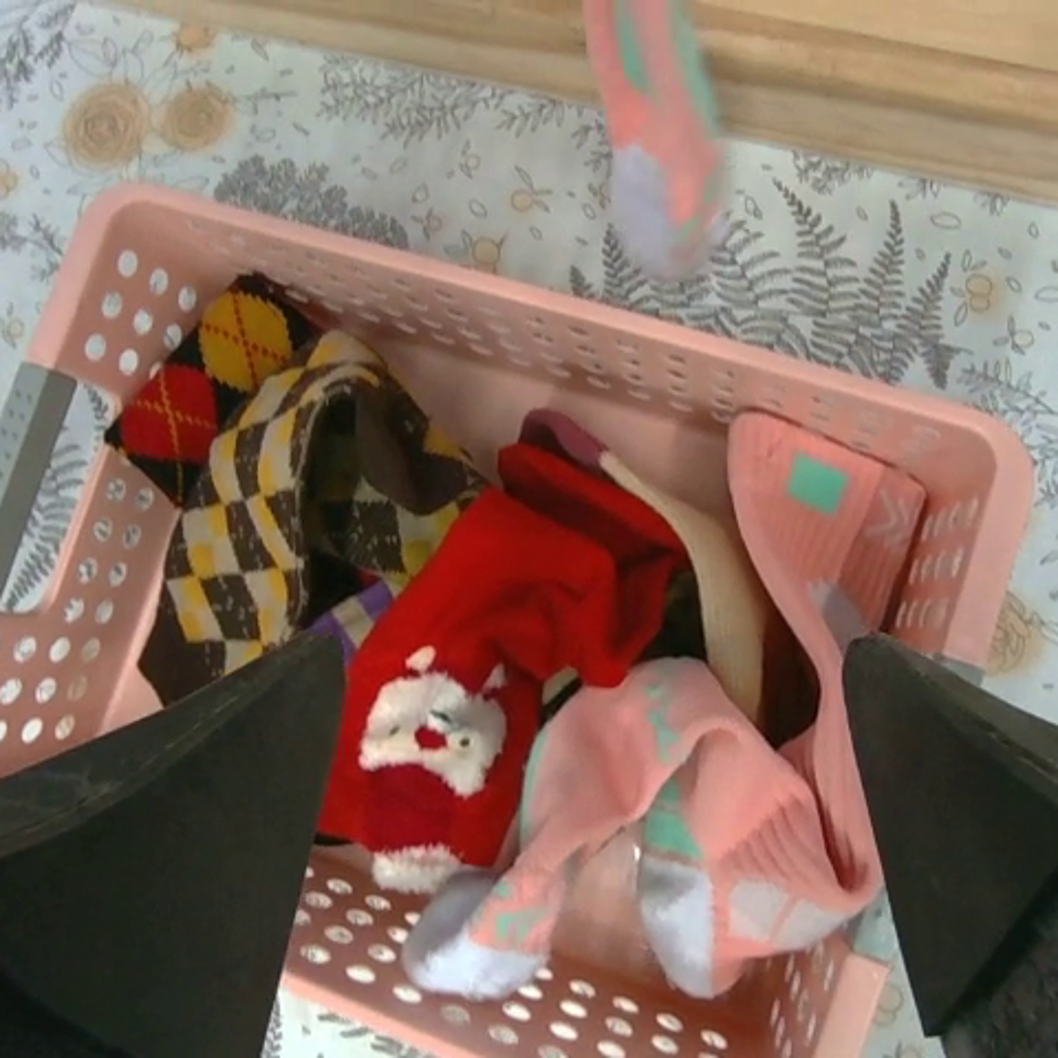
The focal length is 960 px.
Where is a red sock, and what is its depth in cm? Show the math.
Location: (532, 600)
Edge pixels: (364, 843), (617, 485)
Apparent size = sqrt((617 - 364)**2 + (843 - 485)**2) = 438 px
Actual size ~ 13.4 cm
Depth = focal length * actual size / apparent size = 960 * 13.4 / 438 = 29.4 cm
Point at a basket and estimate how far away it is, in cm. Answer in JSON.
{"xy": [501, 347], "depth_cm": 32.7}
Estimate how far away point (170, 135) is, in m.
0.393
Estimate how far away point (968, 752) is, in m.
0.100
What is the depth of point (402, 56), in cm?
37.2
